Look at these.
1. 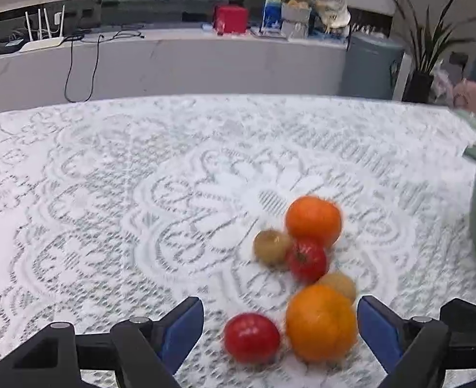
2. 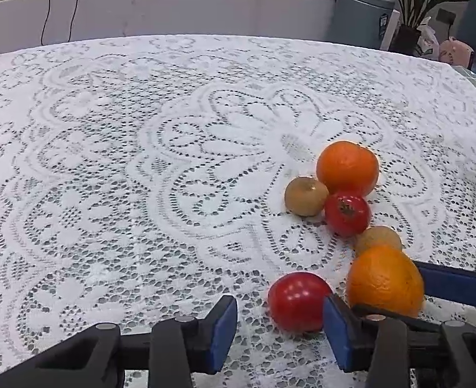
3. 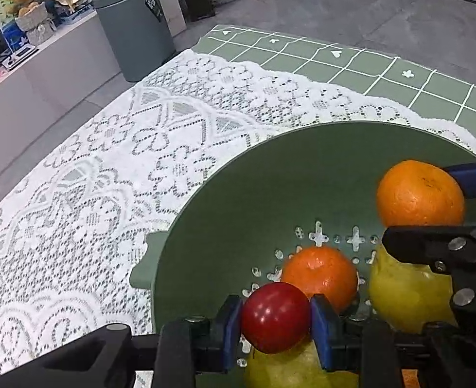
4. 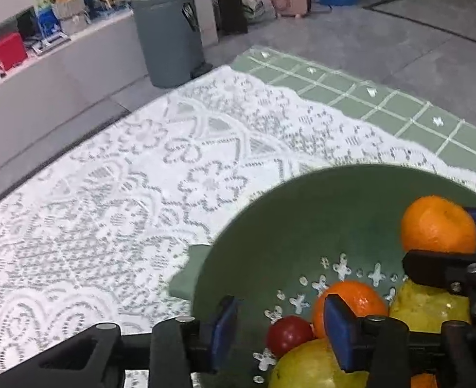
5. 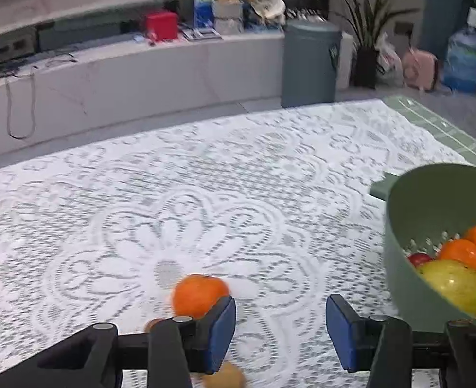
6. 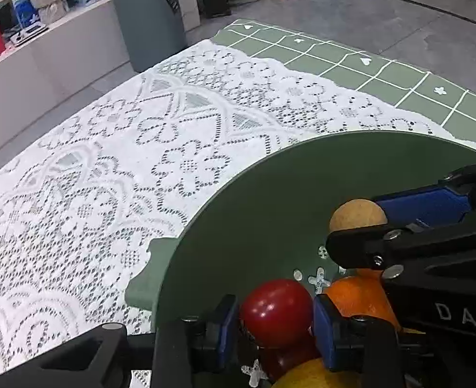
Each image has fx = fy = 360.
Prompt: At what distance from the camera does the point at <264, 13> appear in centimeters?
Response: 168.5

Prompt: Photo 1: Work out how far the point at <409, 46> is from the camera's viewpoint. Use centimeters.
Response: 180.8

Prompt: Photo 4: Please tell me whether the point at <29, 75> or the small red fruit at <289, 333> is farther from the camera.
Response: point at <29, 75>

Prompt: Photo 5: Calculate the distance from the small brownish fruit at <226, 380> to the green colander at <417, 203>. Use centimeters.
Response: 22.5

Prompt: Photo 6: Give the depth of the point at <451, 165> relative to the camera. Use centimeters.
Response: 17.3

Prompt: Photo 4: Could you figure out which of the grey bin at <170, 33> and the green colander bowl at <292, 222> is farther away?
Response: grey bin

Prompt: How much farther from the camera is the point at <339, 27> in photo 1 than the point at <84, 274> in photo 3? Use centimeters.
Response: 137.1

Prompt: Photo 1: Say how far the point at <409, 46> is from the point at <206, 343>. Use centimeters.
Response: 211.0

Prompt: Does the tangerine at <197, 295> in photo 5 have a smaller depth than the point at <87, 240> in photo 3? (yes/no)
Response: yes

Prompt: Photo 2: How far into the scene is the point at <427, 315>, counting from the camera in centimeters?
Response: 18.9

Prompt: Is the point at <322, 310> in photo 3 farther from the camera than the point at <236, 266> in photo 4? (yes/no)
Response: no

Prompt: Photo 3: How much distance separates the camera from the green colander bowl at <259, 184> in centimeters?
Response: 22.5

